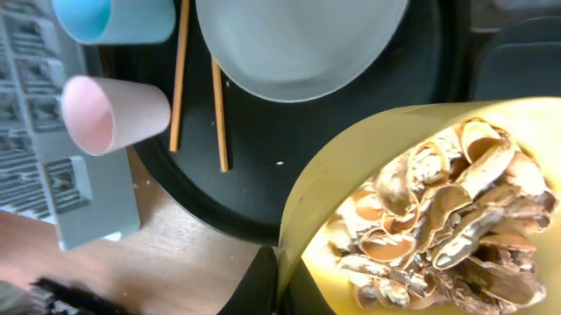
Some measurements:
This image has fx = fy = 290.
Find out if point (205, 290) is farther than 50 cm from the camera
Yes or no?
no
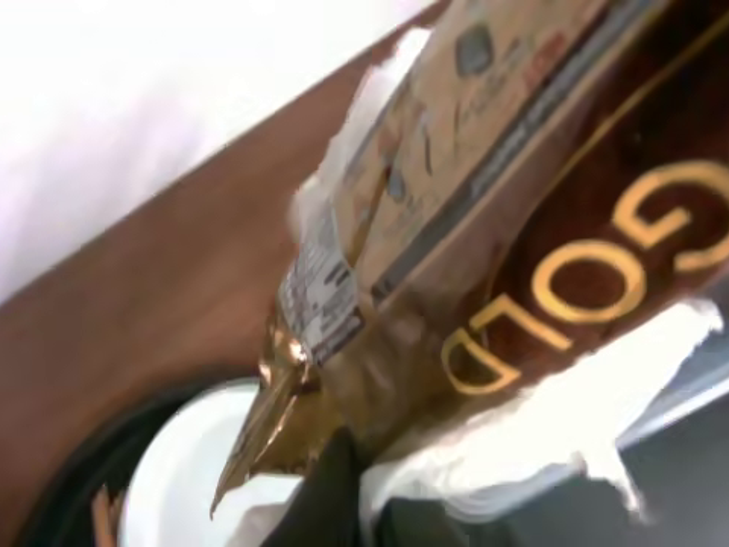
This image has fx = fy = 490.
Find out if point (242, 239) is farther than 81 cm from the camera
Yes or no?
no
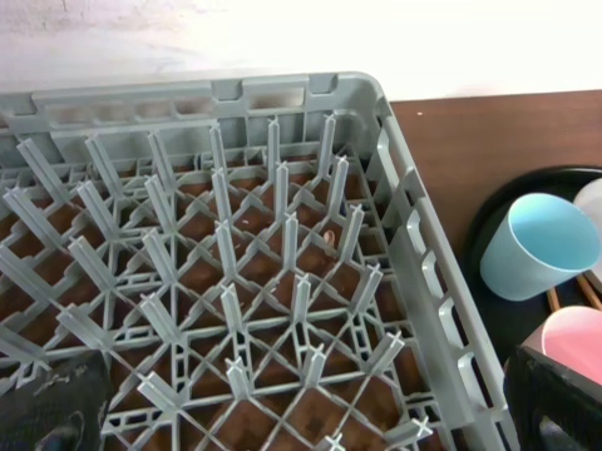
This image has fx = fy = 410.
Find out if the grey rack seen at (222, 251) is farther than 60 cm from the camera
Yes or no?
no
